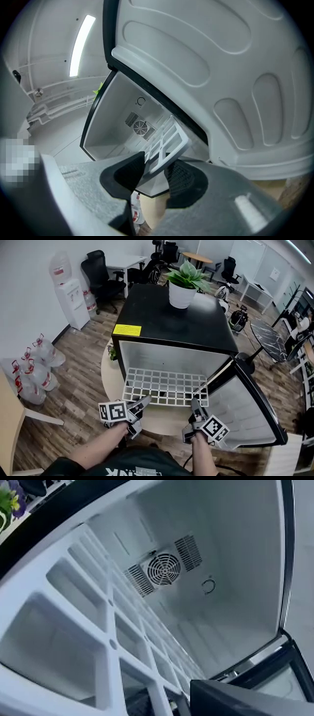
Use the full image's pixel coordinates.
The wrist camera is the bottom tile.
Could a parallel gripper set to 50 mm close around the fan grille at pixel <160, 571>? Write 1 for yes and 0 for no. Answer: 0
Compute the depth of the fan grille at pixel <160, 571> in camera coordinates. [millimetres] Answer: 376 mm
